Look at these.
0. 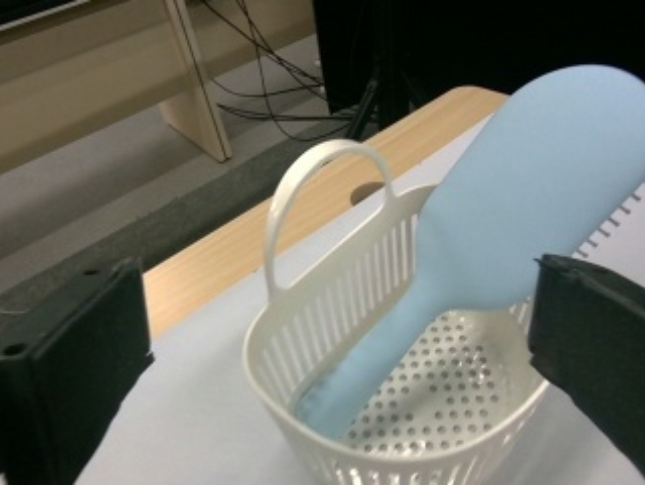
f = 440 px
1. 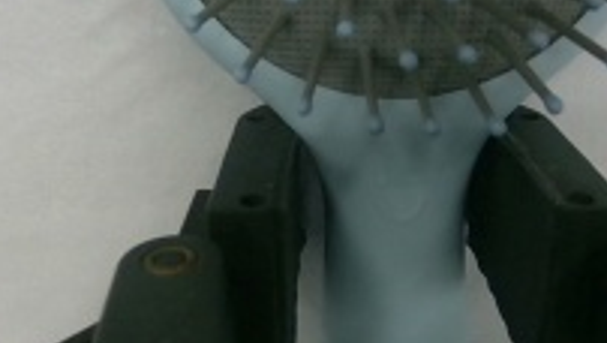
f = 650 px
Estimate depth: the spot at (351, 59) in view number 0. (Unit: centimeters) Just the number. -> 167
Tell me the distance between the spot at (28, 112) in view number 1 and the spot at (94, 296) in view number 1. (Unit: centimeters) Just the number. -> 4
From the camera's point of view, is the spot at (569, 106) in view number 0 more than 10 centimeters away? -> Yep.
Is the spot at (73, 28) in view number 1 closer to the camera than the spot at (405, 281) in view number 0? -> Yep.
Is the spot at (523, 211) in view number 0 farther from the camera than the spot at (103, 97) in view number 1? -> Yep.
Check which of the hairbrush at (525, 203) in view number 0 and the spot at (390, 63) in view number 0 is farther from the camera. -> spot at (390, 63) in view number 0
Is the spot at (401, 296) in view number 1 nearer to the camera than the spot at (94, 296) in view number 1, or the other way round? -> spot at (401, 296) in view number 1
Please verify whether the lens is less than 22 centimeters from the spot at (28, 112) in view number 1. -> Yep.
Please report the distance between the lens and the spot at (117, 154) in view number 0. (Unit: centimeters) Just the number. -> 205
